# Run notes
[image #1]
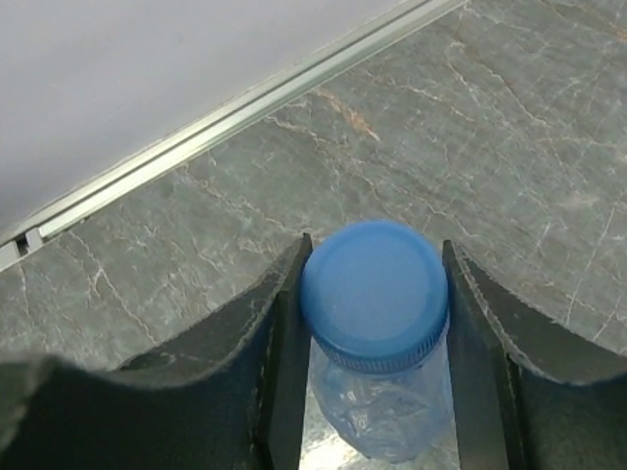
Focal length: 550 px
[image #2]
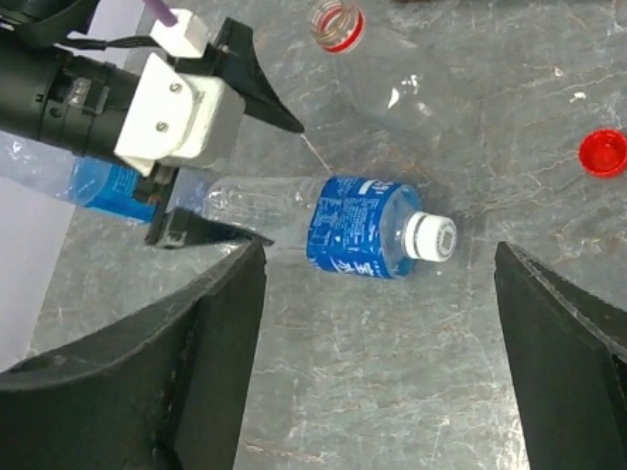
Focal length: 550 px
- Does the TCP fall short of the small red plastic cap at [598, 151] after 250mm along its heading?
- No
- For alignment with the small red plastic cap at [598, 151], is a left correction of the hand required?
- No
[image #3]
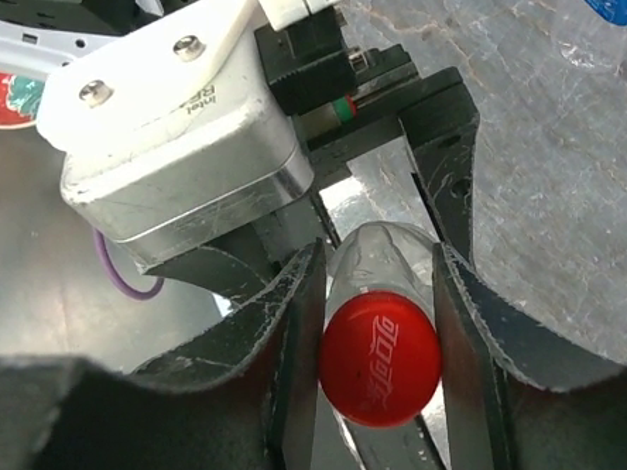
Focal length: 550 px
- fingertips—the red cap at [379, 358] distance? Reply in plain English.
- The gap is 33mm.
